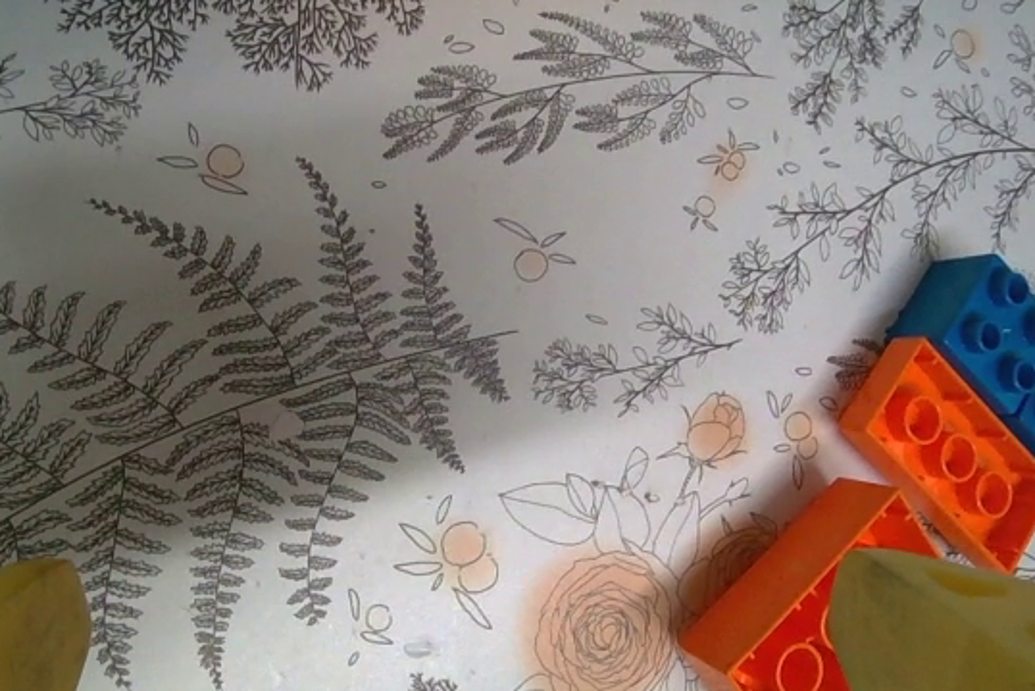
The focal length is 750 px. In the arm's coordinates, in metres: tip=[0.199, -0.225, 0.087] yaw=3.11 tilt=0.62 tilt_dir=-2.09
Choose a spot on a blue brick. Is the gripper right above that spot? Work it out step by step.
Blue brick: pixel (987, 333)
Going straight down, the gripper lands at: (347, 502)
Offset right in the image ≈ 0.170 m
Offset up in the image ≈ 0.035 m
Image right, in the arm's axes = (cos(yaw), sin(yaw)) = (cos(3.11), sin(3.11)) = (-1.000, 0.032)
Image up, in the arm's axes = (-sin(yaw), cos(yaw)) = (-0.032, -1.000)
Move = offset right × image right + offset up × image up = 0.170 × (-1.000, 0.032) + 0.035 × (-0.032, -1.000) = (-0.171, -0.030) m
Target = tip + move = (0.199, -0.225) + (-0.171, -0.030) = (0.028, -0.255) m
Distance to move = √((-0.171)² + (-0.030)²) = 0.174 m
Lined up (within 0.02 m)? 0.174 ≥ 0.02, so no
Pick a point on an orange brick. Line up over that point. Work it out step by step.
Orange brick: pixel (947, 449)
Going straight down, the gripper lands at: (347, 502)
Offset right in the image ≈ 0.165 m
Offset up in the image ≈ 0.004 m
Image right, in the arm's axes = (cos(yaw), sin(yaw)) = (cos(3.11), sin(3.11)) = (-1.000, 0.032)
Image up, in the arm's axes = (-sin(yaw), cos(yaw)) = (-0.032, -1.000)
Move = offset right × image right + offset up × image up = 0.165 × (-1.000, 0.032) + 0.004 × (-0.032, -1.000) = (-0.165, 0.001) m
Target = tip + move = (0.199, -0.225) + (-0.165, 0.001) = (0.034, -0.224) m
Distance to move = √((-0.165)² + 0.001²) = 0.165 m
Lined up before the move (within 0.02 m)? 0.165 ≥ 0.02, so no
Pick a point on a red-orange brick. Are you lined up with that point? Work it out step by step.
Red-orange brick: pixel (793, 634)
Going straight down, the gripper lands at: (347, 502)
Offset right in the image ≈ 0.099 m
Offset up in the image ≈ -0.034 m
Image right, in the arm's axes = (cos(yaw), sin(yaw)) = (cos(3.11), sin(3.11)) = (-1.000, 0.032)
Image up, in the arm's axes = (-sin(yaw), cos(yaw)) = (-0.032, -1.000)
Move = offset right × image right + offset up × image up = 0.099 × (-1.000, 0.032) + (-0.034) × (-0.032, -1.000) = (-0.098, 0.037) m
Target = tip + move = (0.199, -0.225) + (-0.098, 0.037) = (0.101, -0.188) m
Distance to move = √((-0.098)² + 0.037²) = 0.105 m
Lined up (within 0.02 m)? 0.105 ≥ 0.02, so no
